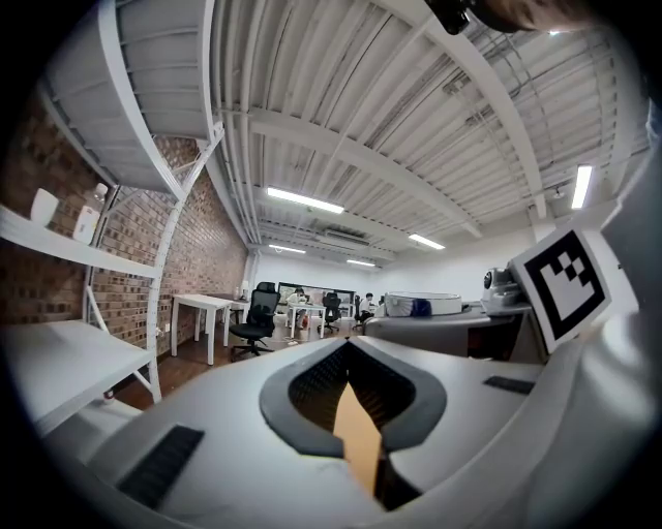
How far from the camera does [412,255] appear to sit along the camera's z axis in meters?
4.628

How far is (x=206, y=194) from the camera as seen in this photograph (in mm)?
1541

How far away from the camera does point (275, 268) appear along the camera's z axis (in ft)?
13.693

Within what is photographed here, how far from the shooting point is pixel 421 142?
4.723ft

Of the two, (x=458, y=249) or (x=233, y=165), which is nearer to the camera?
(x=233, y=165)

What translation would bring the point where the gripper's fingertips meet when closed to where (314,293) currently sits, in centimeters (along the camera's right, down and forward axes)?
(-73.5, 84.7, 422.6)

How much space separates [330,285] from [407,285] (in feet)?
7.968

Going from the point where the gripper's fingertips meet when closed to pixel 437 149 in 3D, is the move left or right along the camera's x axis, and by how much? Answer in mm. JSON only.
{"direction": "right", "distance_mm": 1176}

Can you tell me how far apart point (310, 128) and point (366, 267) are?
13.037ft

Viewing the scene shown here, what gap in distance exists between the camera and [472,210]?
98.13 inches

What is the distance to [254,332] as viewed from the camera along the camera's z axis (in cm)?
164.7

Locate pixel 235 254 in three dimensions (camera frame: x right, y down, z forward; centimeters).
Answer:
(-260.3, -19.2, 341.8)

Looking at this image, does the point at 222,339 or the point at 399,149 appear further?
the point at 222,339

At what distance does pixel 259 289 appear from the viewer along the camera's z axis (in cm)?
215.1

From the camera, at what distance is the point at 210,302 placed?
146.2 centimetres

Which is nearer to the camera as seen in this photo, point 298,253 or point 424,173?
point 424,173

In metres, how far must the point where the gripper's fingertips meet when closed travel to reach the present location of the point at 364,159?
1.949

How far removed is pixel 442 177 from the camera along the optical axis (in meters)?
1.907

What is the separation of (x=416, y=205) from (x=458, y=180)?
0.891 metres

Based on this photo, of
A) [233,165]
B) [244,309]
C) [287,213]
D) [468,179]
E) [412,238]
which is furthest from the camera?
[287,213]

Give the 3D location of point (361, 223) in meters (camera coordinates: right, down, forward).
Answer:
(0.460, -0.853, 3.337)

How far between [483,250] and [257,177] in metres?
4.953

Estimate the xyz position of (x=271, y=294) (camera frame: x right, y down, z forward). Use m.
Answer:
(-1.007, 0.477, 2.135)

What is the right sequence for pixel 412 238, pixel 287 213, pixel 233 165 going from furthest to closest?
pixel 287 213
pixel 412 238
pixel 233 165

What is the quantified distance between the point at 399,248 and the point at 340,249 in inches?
73.32

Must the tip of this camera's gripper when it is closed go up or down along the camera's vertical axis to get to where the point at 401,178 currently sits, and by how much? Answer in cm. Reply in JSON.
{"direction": "up", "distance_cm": 115.9}

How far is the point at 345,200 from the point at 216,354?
3181 mm
